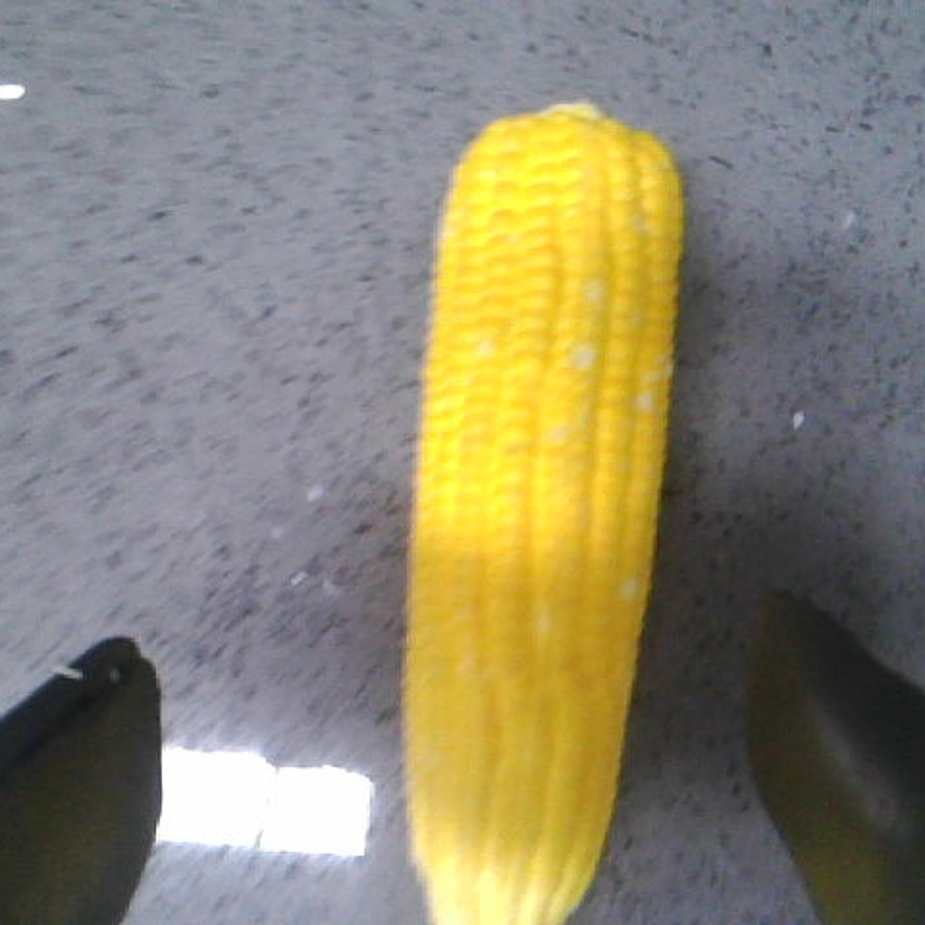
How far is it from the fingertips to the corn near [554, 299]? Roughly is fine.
3 in
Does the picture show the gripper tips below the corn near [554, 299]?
yes
